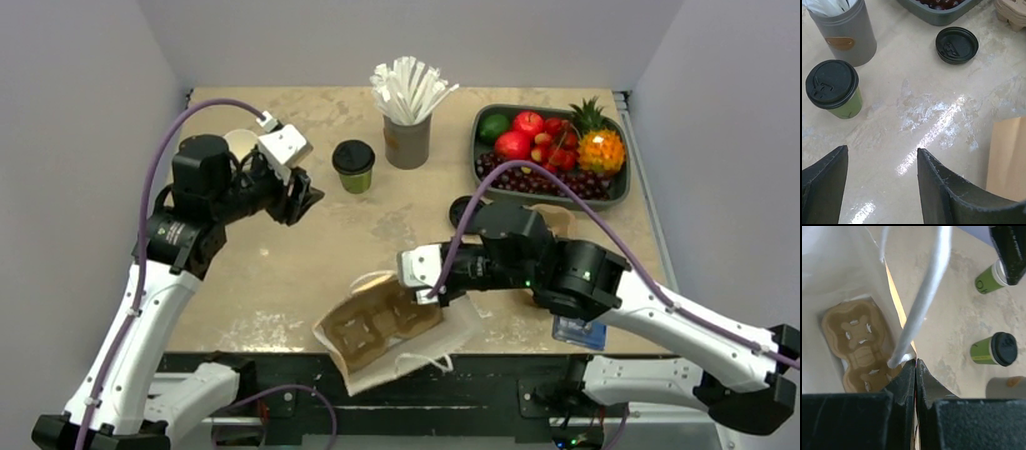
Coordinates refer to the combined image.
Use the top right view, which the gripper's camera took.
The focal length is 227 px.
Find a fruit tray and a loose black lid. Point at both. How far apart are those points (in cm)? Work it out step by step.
Fruit tray: pixel (951, 16), depth ≈ 49.2 cm
Loose black lid: pixel (957, 44), depth ≈ 49.9 cm
Offset in the image plane ≈ 6.3 cm
Depth offset = 49.9 − 49.2 = 0.7 cm
Total distance = √(offset in the image plane² + depth offset²) = √(6.3² + 0.7²) = 6.3 cm
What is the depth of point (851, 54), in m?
0.47
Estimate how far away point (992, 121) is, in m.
0.44
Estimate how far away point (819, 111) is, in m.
0.49
